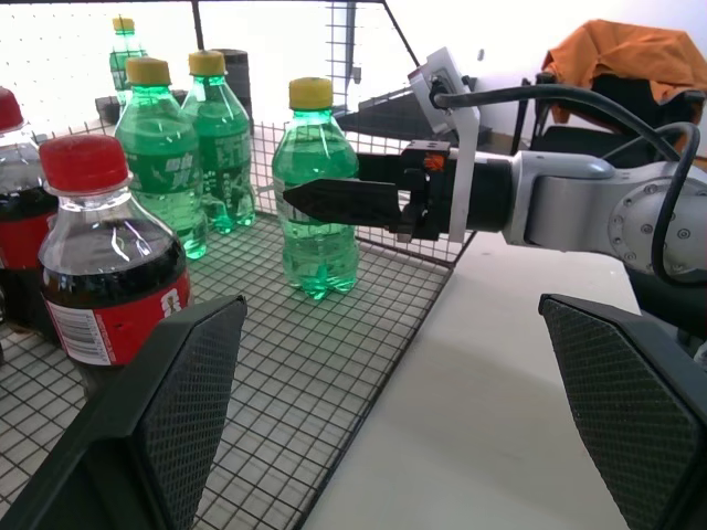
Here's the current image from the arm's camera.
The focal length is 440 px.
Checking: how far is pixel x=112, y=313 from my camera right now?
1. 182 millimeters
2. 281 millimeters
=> 1
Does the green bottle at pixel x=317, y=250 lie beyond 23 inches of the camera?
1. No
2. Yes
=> 1
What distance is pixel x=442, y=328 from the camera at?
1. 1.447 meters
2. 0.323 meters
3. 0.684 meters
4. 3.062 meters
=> 2
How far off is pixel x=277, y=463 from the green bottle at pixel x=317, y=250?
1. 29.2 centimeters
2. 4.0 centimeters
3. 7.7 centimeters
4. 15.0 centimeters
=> 4
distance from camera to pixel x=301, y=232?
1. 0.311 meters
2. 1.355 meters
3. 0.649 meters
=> 1
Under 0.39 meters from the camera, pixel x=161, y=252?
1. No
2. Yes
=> 2
